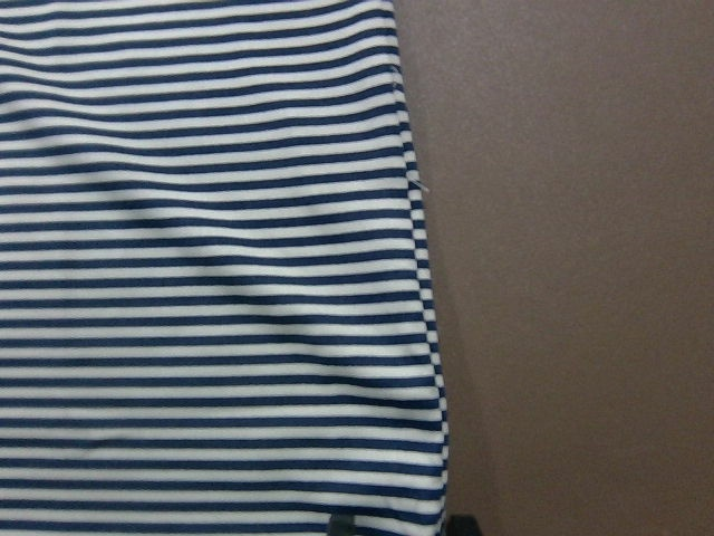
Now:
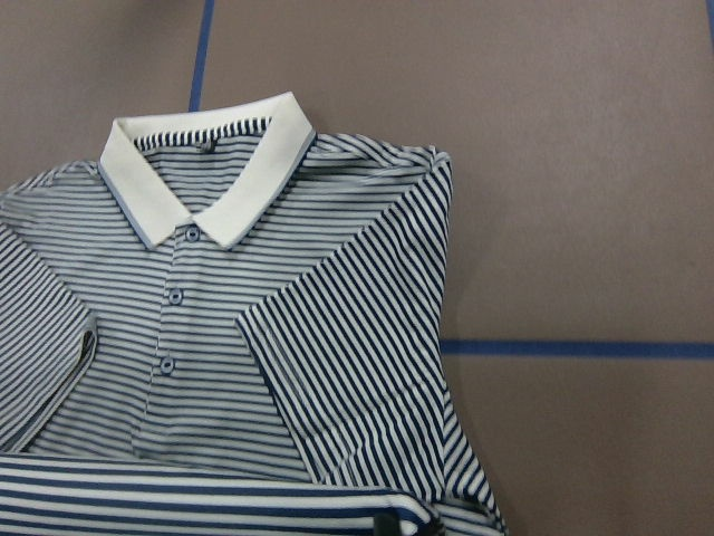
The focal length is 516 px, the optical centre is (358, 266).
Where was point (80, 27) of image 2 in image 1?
out of view
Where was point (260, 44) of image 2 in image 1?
out of view
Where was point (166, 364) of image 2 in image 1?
out of view
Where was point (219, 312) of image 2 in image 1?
out of view
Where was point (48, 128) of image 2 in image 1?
out of view
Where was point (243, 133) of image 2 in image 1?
out of view
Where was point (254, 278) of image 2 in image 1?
out of view
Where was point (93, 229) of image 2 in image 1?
out of view
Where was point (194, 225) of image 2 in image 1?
out of view
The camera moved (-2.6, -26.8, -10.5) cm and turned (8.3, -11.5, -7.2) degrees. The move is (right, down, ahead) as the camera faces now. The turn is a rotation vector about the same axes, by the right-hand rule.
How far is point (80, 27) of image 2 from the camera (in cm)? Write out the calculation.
Same point in image 1: out of view, so can't triangulate
Depth by eye: about 50.2 cm
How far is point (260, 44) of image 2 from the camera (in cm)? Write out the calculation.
Same point in image 1: out of view, so can't triangulate
Depth by eye: about 44.1 cm
